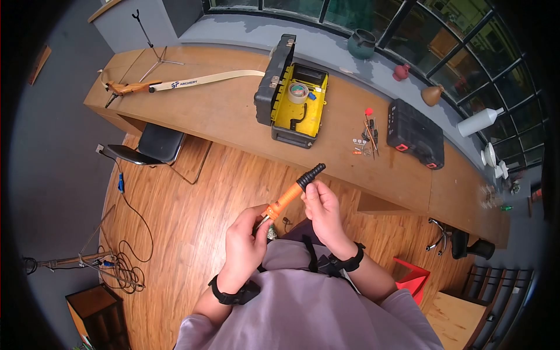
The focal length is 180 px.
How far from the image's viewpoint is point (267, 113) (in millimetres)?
511

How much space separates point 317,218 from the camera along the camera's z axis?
0.32m

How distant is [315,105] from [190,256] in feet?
4.98

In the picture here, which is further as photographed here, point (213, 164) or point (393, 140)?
point (213, 164)

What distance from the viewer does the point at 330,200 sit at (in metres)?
0.33

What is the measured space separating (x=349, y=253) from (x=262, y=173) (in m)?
1.24

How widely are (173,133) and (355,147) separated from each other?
1153mm

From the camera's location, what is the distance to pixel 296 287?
12.41 inches

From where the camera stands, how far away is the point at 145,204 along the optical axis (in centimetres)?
136.0

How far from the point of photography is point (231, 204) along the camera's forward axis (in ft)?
4.80

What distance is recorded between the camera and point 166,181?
4.690ft

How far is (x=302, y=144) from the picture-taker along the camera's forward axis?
28.02 inches

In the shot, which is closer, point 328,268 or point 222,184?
point 328,268

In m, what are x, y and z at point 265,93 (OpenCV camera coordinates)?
(-0.047, -0.243, 0.462)

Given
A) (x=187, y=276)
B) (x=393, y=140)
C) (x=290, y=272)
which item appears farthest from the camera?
(x=187, y=276)

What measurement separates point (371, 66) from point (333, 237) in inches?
37.27

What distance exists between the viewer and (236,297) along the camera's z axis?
30.7cm

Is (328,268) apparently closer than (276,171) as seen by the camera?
Yes

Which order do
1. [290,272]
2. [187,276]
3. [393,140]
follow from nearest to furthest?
[290,272], [393,140], [187,276]

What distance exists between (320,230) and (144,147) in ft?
4.37

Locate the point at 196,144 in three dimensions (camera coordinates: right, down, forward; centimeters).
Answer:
(-79.4, -32.8, 149.9)

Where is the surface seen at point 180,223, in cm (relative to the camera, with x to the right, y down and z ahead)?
(-90.1, 38.9, 137.9)

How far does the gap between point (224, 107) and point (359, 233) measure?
153.5 centimetres
